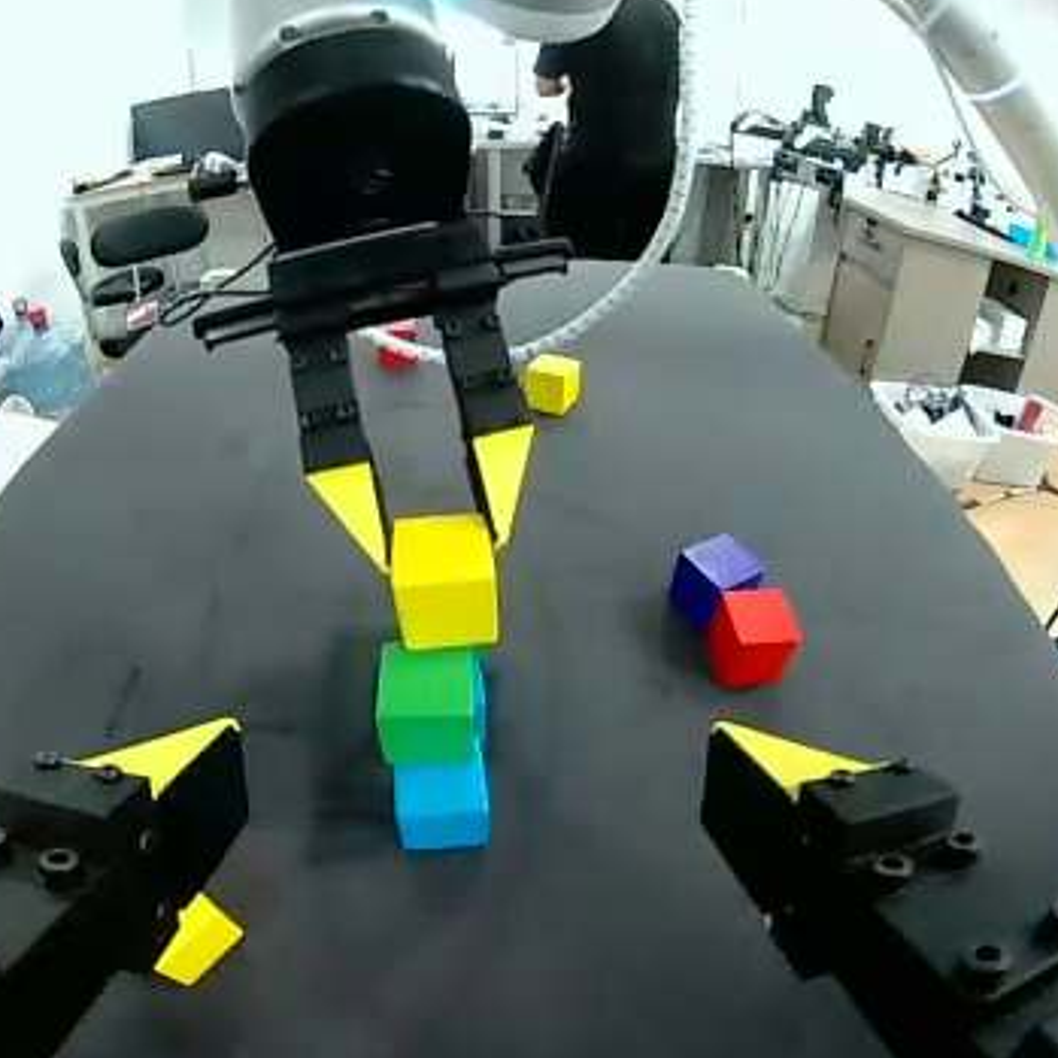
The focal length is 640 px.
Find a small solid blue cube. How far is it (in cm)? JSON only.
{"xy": [716, 568], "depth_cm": 27.3}
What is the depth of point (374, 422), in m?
0.435
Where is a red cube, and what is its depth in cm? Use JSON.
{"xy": [756, 629], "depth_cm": 24.3}
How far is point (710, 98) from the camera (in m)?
2.367
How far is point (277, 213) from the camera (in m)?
0.182
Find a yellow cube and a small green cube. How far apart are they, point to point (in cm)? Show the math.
Yellow cube: pixel (438, 559), depth: about 18.9 cm
Small green cube: pixel (425, 695), depth: about 18.9 cm
Difference across the image: about 4.2 cm
Depth difference = 18.9 - 18.9 = 0.0 cm
Total distance = sqrt(difference across the image^2 + depth difference^2) = sqrt(4.2^2 + 0.0^2) = 4.2 cm
